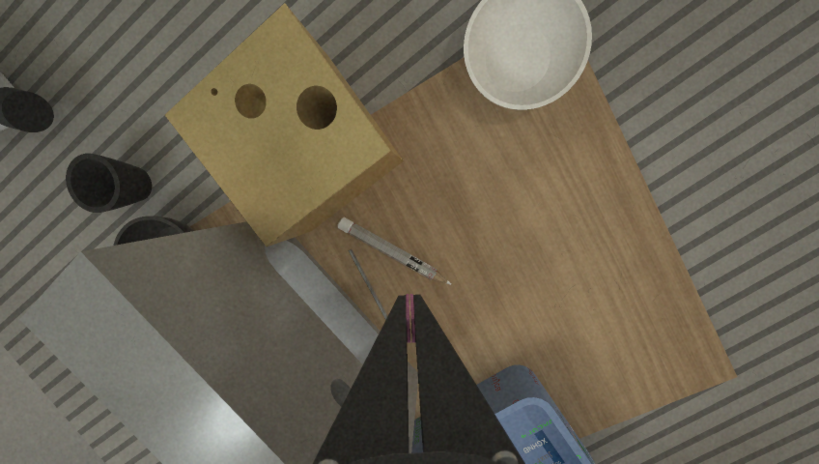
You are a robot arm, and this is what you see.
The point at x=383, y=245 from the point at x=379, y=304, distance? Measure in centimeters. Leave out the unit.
5.3
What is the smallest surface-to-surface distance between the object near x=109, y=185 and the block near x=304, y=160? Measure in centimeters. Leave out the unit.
8.5
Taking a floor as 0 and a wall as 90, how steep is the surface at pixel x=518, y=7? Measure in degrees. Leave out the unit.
50
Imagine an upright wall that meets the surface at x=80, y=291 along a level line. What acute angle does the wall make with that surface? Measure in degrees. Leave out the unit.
90
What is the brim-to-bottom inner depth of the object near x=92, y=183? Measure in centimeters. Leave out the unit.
2.9
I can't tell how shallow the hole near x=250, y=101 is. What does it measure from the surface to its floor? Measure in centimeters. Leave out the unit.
1.6
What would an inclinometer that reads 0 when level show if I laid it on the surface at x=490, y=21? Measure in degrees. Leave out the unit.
50
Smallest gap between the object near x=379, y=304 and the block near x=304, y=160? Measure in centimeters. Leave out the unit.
3.2
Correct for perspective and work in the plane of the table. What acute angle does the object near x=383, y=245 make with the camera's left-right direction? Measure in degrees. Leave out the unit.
29
